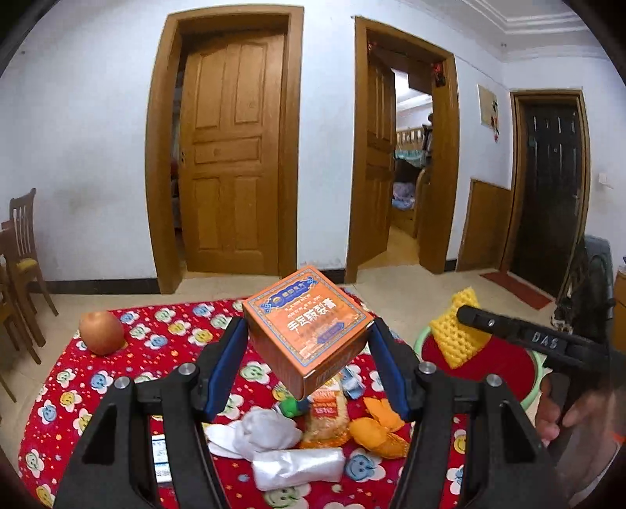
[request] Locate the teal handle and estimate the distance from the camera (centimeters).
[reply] This photo doesn't show any teal handle.
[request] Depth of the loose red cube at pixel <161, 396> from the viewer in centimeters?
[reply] I don't see a loose red cube.
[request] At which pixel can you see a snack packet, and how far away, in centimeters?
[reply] <327, 415>, 19.1cm
